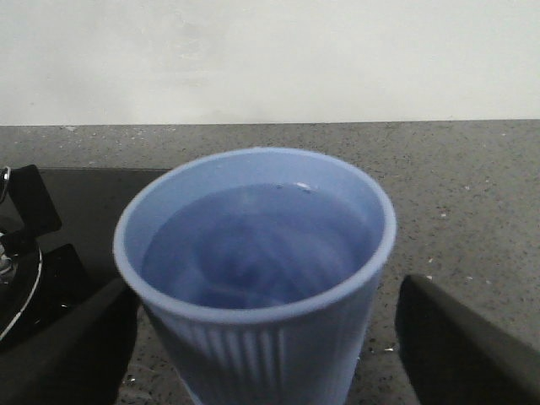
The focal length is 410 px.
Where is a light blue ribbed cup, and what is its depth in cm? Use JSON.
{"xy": [288, 353], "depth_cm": 10.0}
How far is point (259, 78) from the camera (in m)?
0.405
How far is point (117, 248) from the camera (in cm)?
12.0
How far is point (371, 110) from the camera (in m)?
0.406
